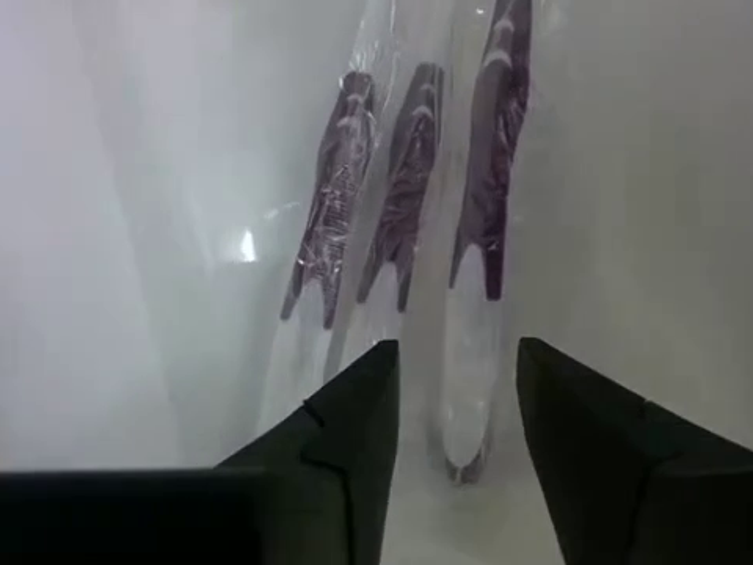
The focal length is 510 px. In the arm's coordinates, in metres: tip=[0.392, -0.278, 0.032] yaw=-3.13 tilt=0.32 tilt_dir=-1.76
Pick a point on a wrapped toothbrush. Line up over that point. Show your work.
Wrapped toothbrush: pixel (474, 236)
Spot straight below the gripper: (456, 351)
Error right in the picture ≈ 0.003 m
Error up in the picture ≈ 0.028 m
Picture right, in the arm's axes = (cos(yaw), sin(yaw)) = (cos(-3.13), sin(-3.13)) = (-1.000, -0.012)
Picture up, in the arm's axes = (-sin(yaw), cos(yaw)) = (0.012, -1.000)
Move = error right × picture right + error up × picture up = 0.003 × (-1.000, -0.012) + 0.028 × (0.012, -1.000) = (-0.003, -0.028) m
New position = tip + move = (0.392, -0.278) + (-0.003, -0.028) = (0.389, -0.306) m
Distance to move = √((-0.003)² + (-0.028)²) = 0.028 m
Lined up before the move (within 0.02 m)? 0.028 ≥ 0.02, so no
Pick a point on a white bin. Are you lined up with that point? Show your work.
White bin: pixel (738, 236)
Spot straight below the gripper: (456, 351)
Error right in the picture ≈ 0.079 m
Error up in the picture ≈ 0.029 m
Picture right, in the arm's axes = (cos(yaw), sin(yaw)) = (cos(-3.13), sin(-3.13)) = (-1.000, -0.012)
Picture up, in the arm's axes = (-sin(yaw), cos(yaw)) = (0.012, -1.000)
Move = error right × picture right + error up × picture up = 0.079 × (-1.000, -0.012) + 0.029 × (0.012, -1.000) = (-0.079, -0.030) m
New position = tip + move = (0.392, -0.278) + (-0.079, -0.030) = (0.313, -0.308) m
Distance to move = √((-0.079)² + (-0.030)²) = 0.085 m
Lined up (within 0.02 m)? 0.085 ≥ 0.02, so no
